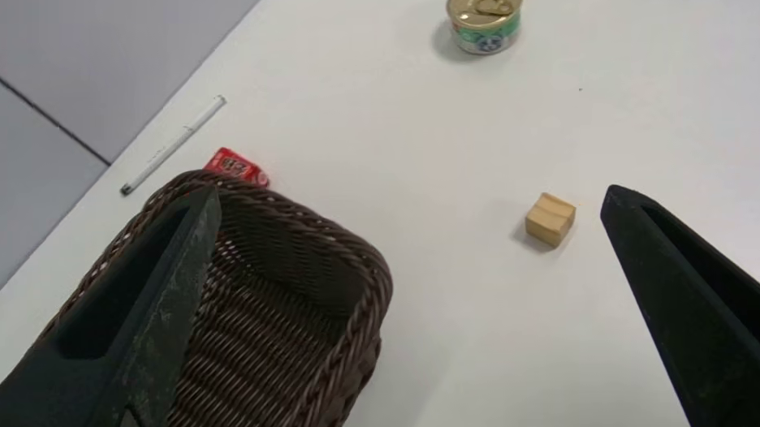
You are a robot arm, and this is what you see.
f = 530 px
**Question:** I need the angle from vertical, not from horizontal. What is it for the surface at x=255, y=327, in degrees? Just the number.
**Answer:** 89

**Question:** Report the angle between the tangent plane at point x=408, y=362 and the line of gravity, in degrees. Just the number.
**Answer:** 90

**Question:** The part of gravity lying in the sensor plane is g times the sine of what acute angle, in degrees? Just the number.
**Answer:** 31

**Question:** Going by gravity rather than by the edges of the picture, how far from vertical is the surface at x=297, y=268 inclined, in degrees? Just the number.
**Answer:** 17

